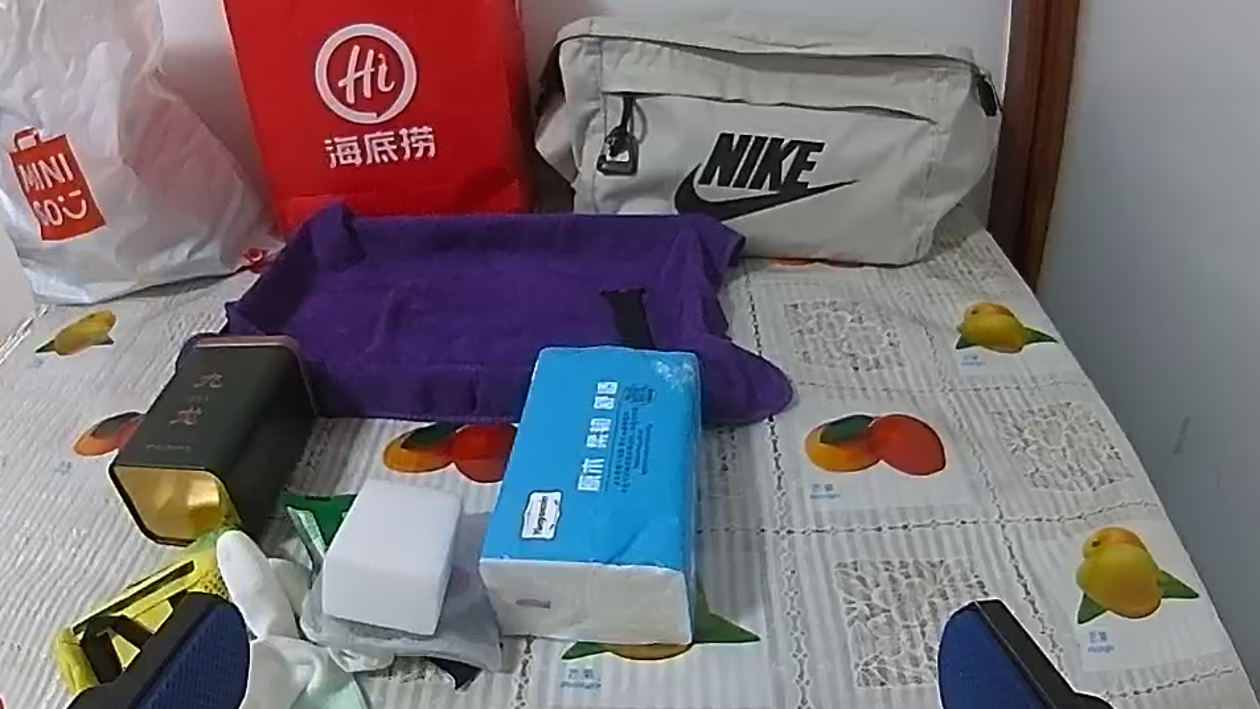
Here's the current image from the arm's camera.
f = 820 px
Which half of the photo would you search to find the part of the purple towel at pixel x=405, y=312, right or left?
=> Left.
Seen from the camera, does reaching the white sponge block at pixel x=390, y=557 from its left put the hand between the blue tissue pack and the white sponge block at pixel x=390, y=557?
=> No.
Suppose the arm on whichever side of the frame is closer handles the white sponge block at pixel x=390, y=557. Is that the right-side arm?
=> No.
